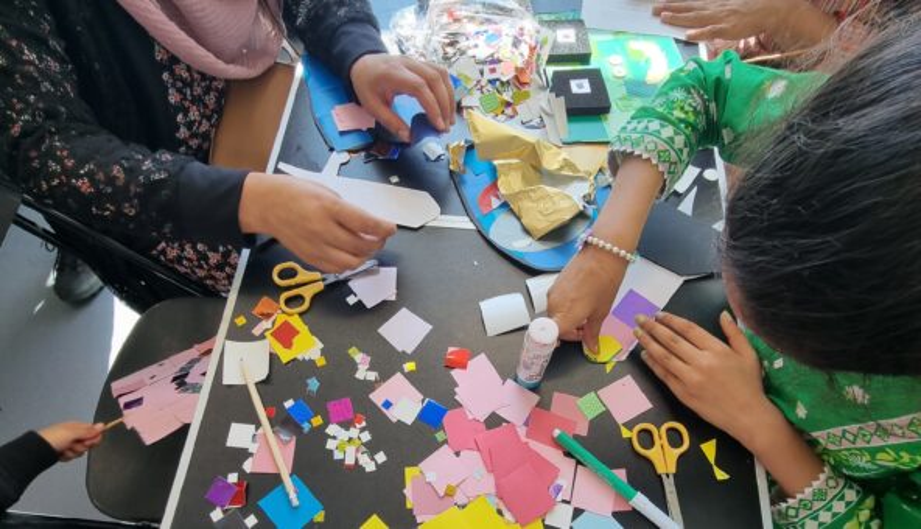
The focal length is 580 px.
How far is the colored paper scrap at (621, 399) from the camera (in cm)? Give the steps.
Edge pixels: (613, 382), (636, 417)
Actual size ≈ 5.0 cm
Size in pixels = √((636 - 613)² + (417 - 382)²) = 42 px
Distance from the camera = focal length · actual size / size in pixels = 580 · 5.0 / 42 = 69.0 cm
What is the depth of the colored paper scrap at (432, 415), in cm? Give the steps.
Edge pixels: (419, 410), (443, 422)
Actual size ≈ 3.0 cm
Size in pixels = √((443 - 419)² + (422 - 410)²) = 27 px
Distance from the camera = focal length · actual size / size in pixels = 580 · 3.0 / 27 = 64.4 cm
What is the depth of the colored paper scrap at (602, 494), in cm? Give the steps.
Edge pixels: (571, 503), (627, 503)
Actual size ≈ 6.1 cm
Size in pixels = 627 - 571 = 56 px
Distance from the camera = focal length · actual size / size in pixels = 580 · 6.1 / 56 = 63.2 cm
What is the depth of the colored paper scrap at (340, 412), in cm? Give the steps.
Edge pixels: (327, 411), (354, 411)
Actual size ≈ 3.2 cm
Size in pixels = 354 - 327 = 27 px
Distance from the camera = focal length · actual size / size in pixels = 580 · 3.2 / 27 = 68.7 cm
